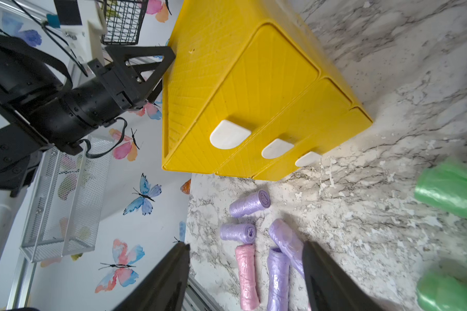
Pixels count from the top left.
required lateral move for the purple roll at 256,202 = right
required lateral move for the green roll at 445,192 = right
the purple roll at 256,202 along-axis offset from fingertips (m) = 0.209
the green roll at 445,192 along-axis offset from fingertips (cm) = 7.1
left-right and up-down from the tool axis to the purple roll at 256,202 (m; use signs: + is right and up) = [0.028, -0.148]
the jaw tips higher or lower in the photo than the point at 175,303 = higher
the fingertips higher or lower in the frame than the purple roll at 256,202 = lower
